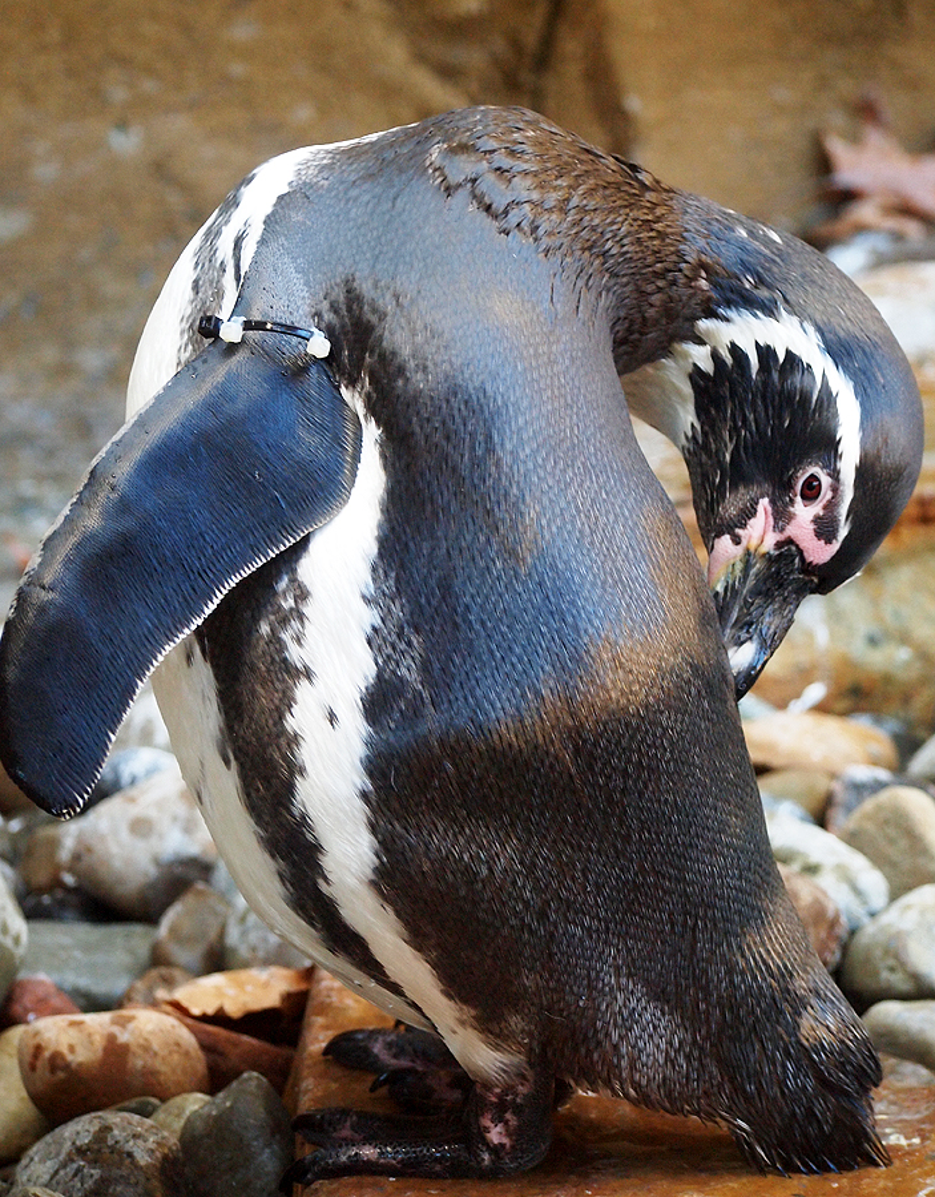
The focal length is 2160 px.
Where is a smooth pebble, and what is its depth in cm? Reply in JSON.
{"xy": [129, 849], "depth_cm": 86.7}
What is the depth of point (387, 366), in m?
0.525
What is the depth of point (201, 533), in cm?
51.2
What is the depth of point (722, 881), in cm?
54.4
